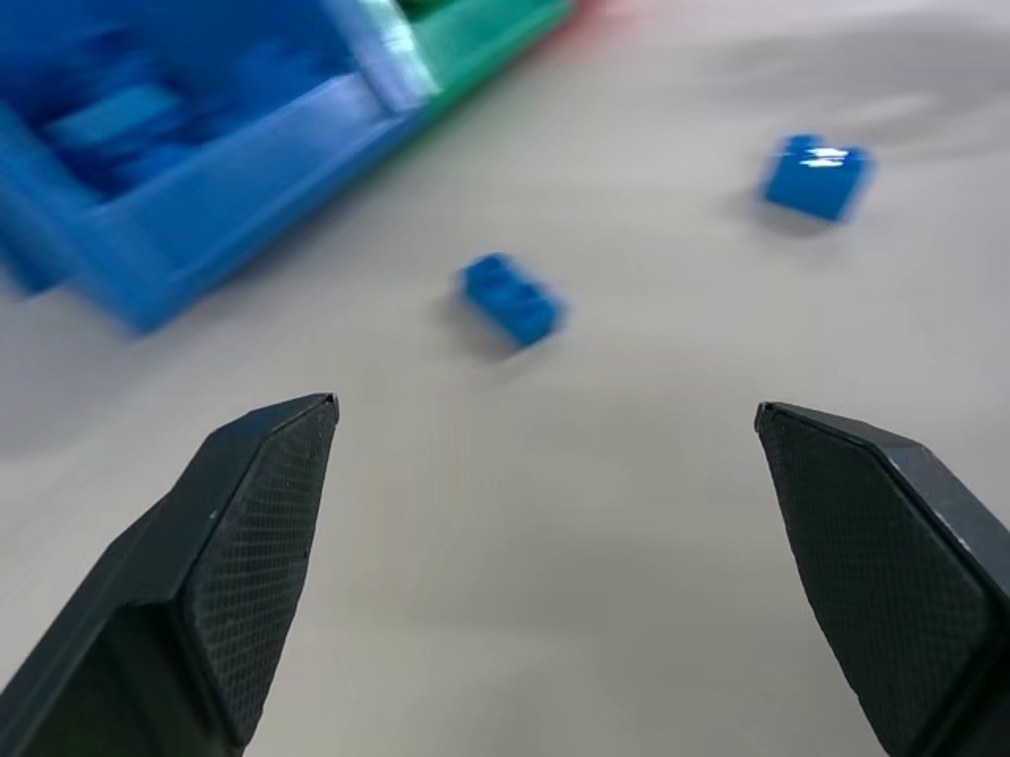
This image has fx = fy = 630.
true width of the blue brick at (x=818, y=180): 3.1 centimeters
the blue brick at (x=818, y=180) depth value: 22.6 centimeters
